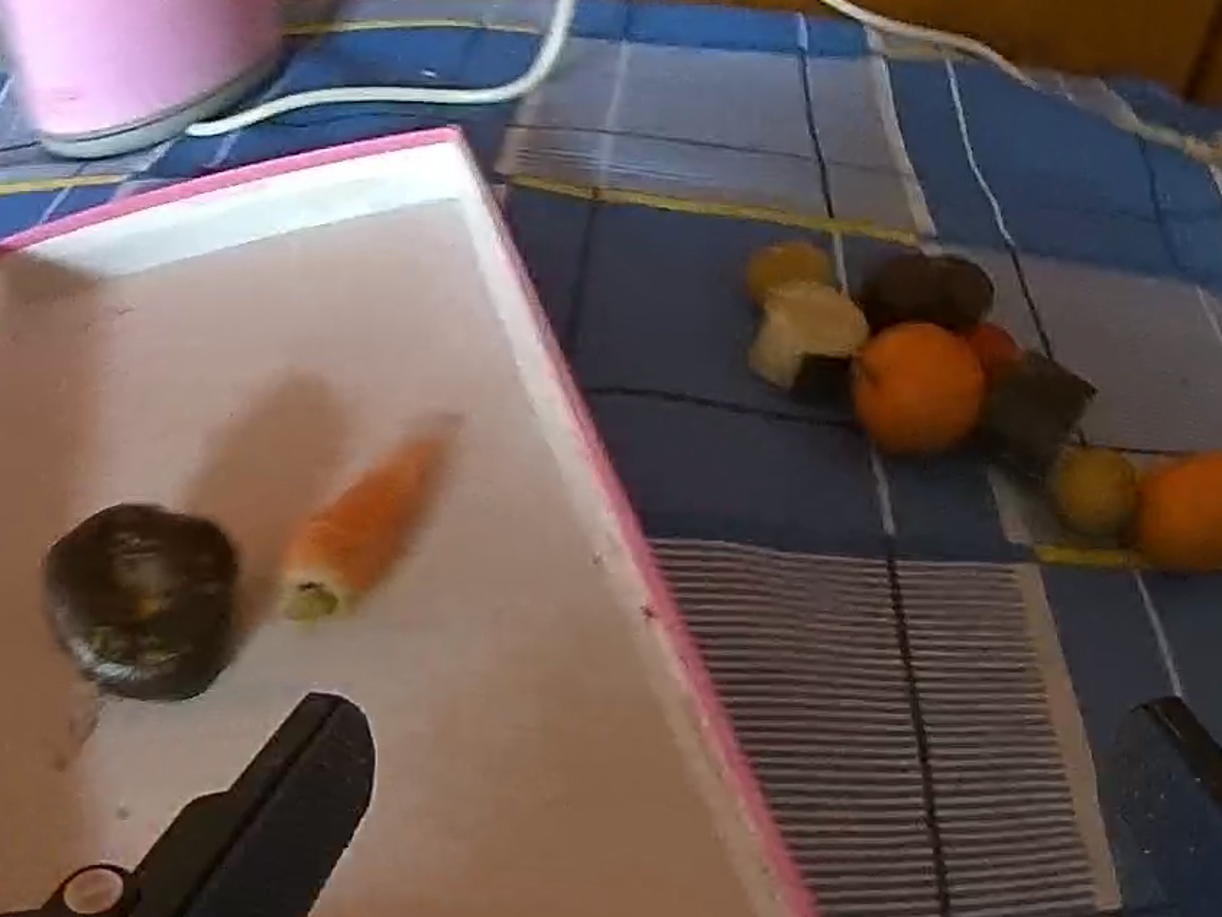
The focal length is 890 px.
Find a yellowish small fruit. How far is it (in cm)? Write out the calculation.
Pixel: (1095, 489)
Opposite edges: (1084, 540), (1096, 446)
Apparent size = √((1096 - 1084)² + (540 - 446)²) = 95 px
Physical size ≈ 2.8 cm
Distance = focal length · physical size / apparent size = 890 · 2.8 / 95 = 26.2 cm
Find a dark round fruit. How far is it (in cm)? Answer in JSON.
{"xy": [138, 600], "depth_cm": 16.1}
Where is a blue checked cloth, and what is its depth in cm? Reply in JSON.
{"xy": [1039, 182], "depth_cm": 39.7}
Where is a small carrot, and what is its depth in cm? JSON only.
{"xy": [355, 528], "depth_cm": 19.1}
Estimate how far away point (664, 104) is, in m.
0.390
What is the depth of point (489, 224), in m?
0.261
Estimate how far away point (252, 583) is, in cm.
19.6
